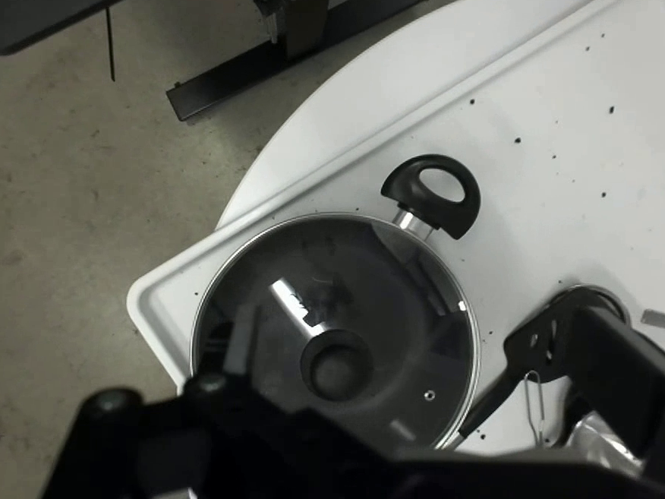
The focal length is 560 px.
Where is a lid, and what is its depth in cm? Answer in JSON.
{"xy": [336, 295], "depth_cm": 51.5}
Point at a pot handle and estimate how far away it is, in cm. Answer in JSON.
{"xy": [451, 215], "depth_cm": 47.7}
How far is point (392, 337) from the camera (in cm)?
51.6
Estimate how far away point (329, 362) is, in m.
0.507
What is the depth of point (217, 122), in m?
1.373
